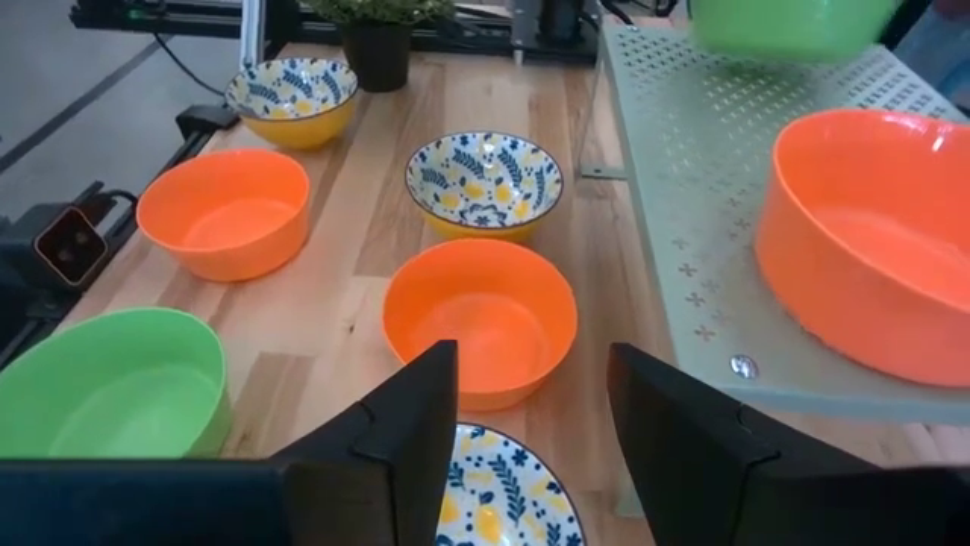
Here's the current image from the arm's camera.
| sideways and up-down fingertip shift to the green mini bowl at 112,393 (cm) | 23 left, then 11 down |
| end effector to the green mini bowl at 112,393 axial (cm) | 16 |
| the floral bowl at 506,505 depth along approach from fingertips (cm) | 9 |
| side offset from the jaws to the orange bowl at 864,229 (cm) | 15 right |
| fingers to the orange bowl at 864,229 forward along the gripper's pointing direction (cm) | 10 |
